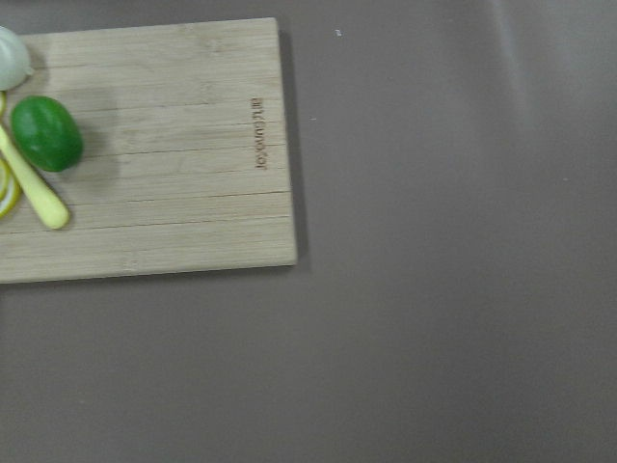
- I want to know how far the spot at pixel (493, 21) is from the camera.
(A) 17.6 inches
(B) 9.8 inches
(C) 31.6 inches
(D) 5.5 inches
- A
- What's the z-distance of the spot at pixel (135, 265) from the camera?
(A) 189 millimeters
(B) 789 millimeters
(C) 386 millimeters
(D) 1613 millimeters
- C
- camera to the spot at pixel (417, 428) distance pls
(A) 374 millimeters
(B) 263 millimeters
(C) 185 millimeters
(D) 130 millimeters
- A
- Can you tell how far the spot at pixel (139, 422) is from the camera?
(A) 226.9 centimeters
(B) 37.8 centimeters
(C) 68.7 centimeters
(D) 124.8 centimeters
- B
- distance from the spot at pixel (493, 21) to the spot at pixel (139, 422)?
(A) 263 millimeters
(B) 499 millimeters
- B
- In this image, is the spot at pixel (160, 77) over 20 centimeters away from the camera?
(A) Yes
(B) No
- A
